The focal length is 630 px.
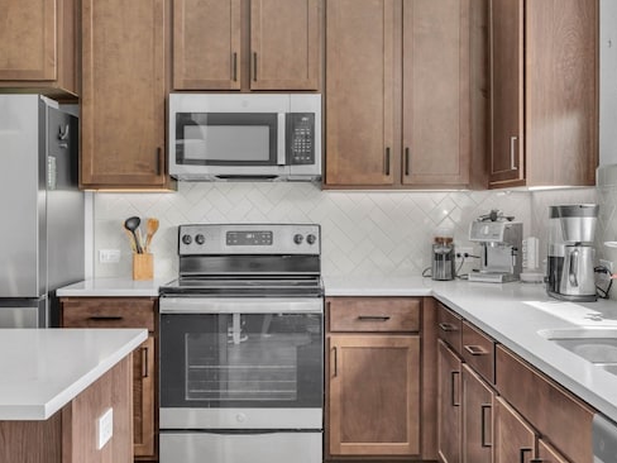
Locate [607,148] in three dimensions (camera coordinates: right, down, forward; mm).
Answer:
(1272, -352, 2642)

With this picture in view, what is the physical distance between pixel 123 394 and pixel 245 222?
1.83 meters

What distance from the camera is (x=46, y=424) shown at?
4.79 feet

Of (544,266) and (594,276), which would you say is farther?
(544,266)

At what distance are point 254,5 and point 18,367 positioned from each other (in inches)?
90.3

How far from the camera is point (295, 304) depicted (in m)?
2.91

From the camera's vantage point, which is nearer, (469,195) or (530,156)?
(530,156)

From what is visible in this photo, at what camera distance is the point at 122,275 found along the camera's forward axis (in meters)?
3.57

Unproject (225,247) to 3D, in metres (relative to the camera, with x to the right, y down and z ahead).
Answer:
(-0.45, 0.09, 3.43)

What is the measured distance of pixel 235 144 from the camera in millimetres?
3163

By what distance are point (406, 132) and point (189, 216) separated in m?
1.29

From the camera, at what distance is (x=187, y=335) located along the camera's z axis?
2.93m

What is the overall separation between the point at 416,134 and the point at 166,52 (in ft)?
4.38

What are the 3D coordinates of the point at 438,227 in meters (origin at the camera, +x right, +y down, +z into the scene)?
(0.73, -0.03, 3.53)

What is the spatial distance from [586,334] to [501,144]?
1.29 meters

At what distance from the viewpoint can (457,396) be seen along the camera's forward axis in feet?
8.41

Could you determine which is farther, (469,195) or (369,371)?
(469,195)

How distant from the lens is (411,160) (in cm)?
319

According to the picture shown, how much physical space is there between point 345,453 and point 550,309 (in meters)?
1.22

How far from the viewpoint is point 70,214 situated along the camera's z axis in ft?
10.7

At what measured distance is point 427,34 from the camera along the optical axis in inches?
125
